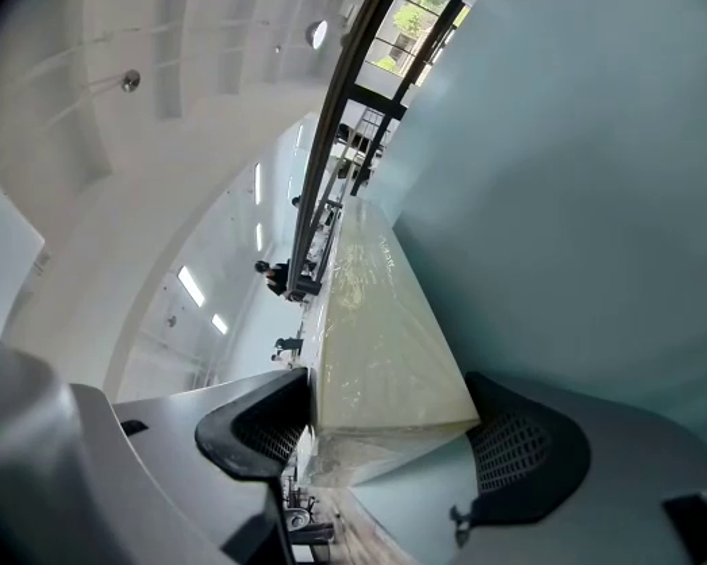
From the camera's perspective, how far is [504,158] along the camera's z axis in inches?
4.32

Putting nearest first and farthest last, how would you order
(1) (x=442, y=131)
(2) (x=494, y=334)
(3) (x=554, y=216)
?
1. (3) (x=554, y=216)
2. (2) (x=494, y=334)
3. (1) (x=442, y=131)

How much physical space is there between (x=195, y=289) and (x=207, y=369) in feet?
9.70

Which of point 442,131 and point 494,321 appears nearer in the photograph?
point 494,321

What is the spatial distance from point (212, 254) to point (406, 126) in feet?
16.25

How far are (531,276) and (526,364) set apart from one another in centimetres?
4.6

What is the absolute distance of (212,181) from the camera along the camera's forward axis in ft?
5.74

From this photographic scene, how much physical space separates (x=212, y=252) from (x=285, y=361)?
3.00 m

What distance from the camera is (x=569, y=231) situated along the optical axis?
0.06 metres

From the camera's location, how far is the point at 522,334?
0.266 ft

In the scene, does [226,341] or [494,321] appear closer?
[494,321]

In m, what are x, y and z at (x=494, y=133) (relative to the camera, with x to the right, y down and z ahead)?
(0.116, -0.128, 0.123)

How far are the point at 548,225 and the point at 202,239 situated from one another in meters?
4.82

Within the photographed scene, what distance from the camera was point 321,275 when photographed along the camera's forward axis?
5.401 ft

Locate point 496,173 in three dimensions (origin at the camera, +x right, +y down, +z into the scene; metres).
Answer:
(0.104, -0.081, 0.117)

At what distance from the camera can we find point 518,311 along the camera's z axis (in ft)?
0.28

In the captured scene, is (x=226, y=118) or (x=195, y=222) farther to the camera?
(x=226, y=118)

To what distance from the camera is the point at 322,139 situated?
654 millimetres

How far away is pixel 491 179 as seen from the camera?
122 mm

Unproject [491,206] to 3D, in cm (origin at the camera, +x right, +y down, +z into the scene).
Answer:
(9.7, -5.4, 11.9)

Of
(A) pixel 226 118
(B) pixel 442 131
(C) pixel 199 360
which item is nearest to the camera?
(B) pixel 442 131

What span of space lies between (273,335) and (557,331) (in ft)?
20.34

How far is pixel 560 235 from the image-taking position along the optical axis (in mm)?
67
